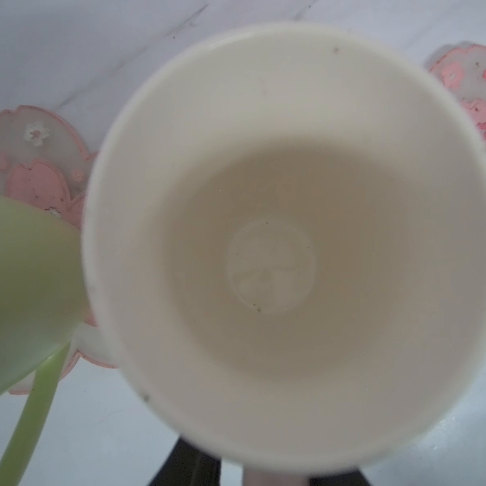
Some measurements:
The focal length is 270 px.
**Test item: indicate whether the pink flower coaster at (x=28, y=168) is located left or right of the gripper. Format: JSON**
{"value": "left"}

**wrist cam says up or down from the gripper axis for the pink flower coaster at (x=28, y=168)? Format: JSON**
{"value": "up"}

